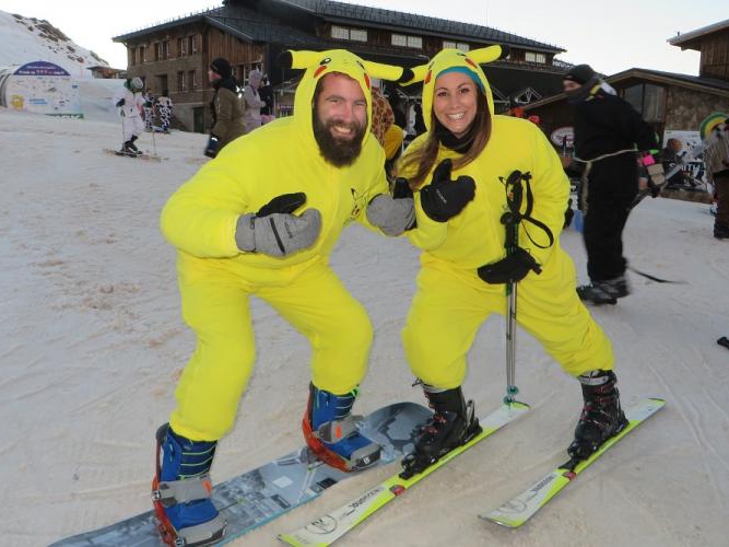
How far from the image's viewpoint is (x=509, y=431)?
3421 mm

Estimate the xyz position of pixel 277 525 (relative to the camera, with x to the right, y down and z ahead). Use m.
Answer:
(-0.38, 1.08, 2.61)

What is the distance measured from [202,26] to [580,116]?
34526 mm

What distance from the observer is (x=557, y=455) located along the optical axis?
10.5 ft

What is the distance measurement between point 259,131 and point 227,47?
1351 inches

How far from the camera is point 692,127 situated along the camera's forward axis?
17179 mm

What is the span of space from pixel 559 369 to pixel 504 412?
0.93 m

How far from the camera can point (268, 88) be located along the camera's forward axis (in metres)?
13.7

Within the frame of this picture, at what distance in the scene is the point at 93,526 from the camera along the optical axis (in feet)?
8.31

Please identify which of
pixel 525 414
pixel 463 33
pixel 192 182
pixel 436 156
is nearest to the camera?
pixel 192 182

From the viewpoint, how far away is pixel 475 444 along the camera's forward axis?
10.7 ft

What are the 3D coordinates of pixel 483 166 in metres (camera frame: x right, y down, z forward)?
(0.53, -0.47, 2.73)

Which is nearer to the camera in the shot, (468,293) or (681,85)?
(468,293)

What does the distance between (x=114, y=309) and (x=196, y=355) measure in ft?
10.0

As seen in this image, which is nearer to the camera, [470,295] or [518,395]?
[470,295]

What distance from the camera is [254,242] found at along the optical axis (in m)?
2.09

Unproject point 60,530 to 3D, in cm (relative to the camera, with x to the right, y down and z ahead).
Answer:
(-126, 106, 250)

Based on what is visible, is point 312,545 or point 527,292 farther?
point 527,292

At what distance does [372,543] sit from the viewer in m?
2.50

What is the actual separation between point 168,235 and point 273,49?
31001 millimetres

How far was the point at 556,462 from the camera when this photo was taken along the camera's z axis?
3130mm

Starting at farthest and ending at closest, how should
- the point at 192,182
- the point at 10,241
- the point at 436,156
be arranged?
the point at 10,241, the point at 436,156, the point at 192,182

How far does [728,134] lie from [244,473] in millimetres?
8502
